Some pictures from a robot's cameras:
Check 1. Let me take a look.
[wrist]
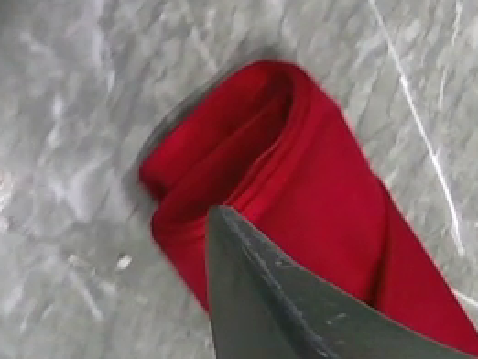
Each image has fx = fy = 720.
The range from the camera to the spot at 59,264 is 25.3 centimeters.
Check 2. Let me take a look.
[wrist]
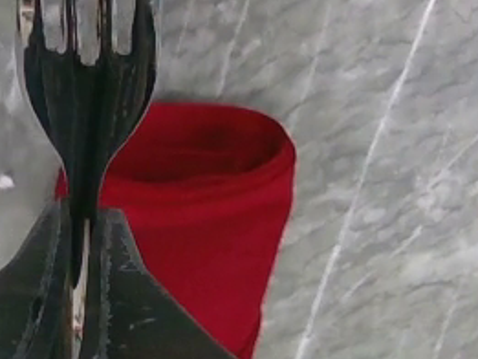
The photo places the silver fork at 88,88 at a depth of 12.9 centimeters.
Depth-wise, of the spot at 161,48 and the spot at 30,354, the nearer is the spot at 30,354.
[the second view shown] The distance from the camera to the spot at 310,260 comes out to 29.7 centimeters.
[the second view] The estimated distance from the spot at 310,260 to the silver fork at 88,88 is 18.3 centimeters.
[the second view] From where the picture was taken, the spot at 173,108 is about 23.3 centimeters away.
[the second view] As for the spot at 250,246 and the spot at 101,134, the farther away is the spot at 250,246.
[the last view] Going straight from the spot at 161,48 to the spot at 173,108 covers 2.0 centimeters.
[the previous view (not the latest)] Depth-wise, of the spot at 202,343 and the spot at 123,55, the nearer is the spot at 123,55.
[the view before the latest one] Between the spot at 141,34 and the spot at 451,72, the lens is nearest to the spot at 141,34.
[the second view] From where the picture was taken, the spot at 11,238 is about 23.2 centimeters away.
